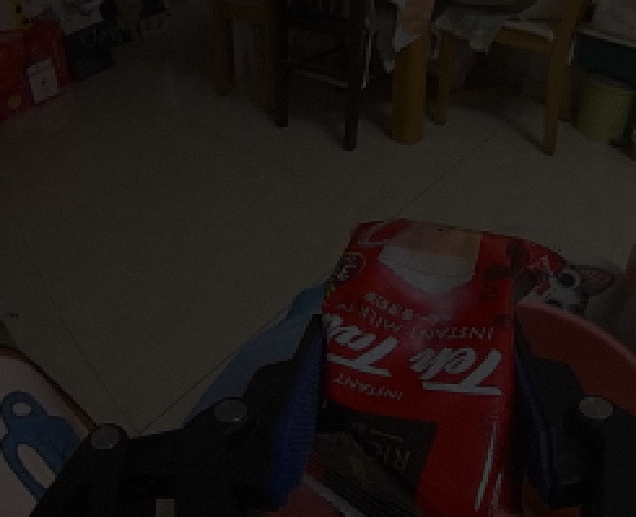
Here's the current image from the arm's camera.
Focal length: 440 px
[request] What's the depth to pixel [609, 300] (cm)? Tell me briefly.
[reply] About 52.1 cm from the camera.
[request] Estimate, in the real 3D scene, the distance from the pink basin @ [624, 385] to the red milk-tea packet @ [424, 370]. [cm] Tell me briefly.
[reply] About 20.5 cm apart.
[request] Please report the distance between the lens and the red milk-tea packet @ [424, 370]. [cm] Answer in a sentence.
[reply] I'd estimate 9.3 cm.
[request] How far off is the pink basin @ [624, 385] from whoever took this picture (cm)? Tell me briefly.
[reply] Depth: 21.1 cm.
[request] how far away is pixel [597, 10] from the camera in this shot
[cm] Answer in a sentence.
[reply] That's 114.6 cm.
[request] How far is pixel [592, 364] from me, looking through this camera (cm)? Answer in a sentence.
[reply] The camera is 23.2 cm from pixel [592, 364].
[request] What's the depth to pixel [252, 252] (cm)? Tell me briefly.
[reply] 108.0 cm.
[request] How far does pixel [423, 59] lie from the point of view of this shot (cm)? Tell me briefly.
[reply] 122.6 cm, roughly.
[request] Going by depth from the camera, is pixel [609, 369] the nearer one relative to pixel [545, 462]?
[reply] no
